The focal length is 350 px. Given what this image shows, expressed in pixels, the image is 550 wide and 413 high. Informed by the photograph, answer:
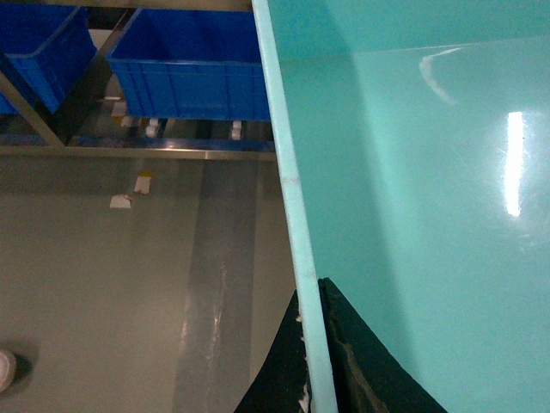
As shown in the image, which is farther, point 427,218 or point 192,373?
point 192,373

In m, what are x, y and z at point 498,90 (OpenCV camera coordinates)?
(0.122, -0.069, 0.195)

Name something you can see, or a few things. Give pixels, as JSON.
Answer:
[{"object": "rack", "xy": [172, 154]}]

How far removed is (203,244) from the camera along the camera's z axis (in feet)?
3.55

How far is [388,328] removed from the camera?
0.16m

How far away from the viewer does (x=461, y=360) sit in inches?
6.07

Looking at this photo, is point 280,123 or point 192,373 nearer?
point 280,123

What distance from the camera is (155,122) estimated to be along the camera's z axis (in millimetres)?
1032

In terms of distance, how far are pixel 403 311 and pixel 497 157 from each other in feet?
0.32

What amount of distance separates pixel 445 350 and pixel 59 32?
1069 mm

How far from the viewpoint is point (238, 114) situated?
0.96 metres

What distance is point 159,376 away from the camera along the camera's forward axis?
0.83 metres

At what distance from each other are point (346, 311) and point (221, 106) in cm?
92.7

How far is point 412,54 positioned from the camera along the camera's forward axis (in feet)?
0.66

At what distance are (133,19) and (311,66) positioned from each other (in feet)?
3.18

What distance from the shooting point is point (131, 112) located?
0.98 m

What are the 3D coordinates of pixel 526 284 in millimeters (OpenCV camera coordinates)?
(116, 33, 166)

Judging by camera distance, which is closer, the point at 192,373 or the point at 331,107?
the point at 331,107
